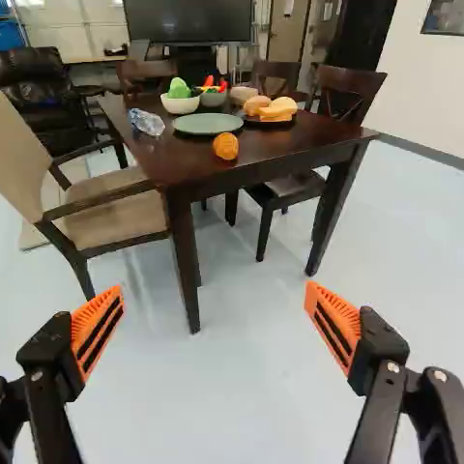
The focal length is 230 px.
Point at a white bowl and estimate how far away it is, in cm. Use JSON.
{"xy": [175, 105], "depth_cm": 92.7}
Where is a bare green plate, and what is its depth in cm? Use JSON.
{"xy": [203, 123], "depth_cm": 85.0}
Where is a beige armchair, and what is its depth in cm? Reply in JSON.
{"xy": [113, 210], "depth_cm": 89.2}
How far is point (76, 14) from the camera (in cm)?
294.7
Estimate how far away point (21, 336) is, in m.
0.954
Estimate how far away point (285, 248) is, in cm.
134.4
